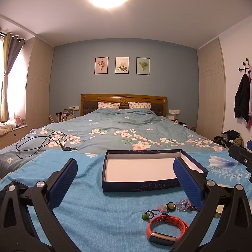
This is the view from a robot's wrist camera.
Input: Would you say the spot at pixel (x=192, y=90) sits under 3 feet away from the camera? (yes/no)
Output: No
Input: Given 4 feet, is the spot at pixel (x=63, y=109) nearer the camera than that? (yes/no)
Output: No
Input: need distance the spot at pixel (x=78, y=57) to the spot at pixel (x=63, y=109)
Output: ~4.2 feet
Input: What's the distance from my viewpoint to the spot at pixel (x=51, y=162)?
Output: ~1.1 feet
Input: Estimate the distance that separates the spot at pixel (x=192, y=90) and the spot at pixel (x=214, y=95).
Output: ~2.1 feet
